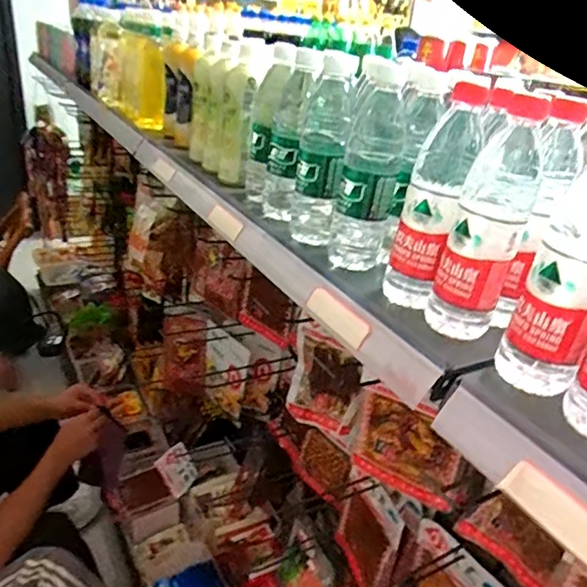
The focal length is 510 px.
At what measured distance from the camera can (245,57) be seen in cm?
79.2

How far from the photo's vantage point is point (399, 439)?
2.510 ft

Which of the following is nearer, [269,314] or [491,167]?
[491,167]

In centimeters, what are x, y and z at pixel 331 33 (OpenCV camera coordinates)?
(10.3, -70.1, 138.1)

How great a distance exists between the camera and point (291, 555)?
1.115 meters

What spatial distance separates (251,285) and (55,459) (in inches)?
23.01

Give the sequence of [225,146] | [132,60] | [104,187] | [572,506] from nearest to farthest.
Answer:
1. [572,506]
2. [225,146]
3. [132,60]
4. [104,187]

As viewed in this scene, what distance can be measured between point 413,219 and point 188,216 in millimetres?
820

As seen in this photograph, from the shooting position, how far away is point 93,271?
8.238 feet

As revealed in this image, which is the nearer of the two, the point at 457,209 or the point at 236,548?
the point at 457,209

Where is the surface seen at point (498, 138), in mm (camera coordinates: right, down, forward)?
(176, -134, 441)

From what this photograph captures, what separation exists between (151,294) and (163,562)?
2.687ft

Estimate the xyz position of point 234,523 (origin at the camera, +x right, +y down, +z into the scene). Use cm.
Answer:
(-16.2, 63.4, 141.1)

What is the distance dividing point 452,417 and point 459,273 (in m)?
0.133

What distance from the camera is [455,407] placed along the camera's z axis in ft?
1.417

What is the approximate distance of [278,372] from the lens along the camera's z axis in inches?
49.68

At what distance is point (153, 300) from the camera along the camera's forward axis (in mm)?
1748

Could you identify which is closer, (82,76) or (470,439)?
(470,439)

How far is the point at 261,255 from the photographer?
70.6 cm

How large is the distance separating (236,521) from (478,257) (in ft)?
3.953

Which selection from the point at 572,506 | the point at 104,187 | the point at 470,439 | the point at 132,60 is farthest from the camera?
the point at 104,187

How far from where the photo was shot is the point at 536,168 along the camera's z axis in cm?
44.0

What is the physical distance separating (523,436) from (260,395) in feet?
3.175
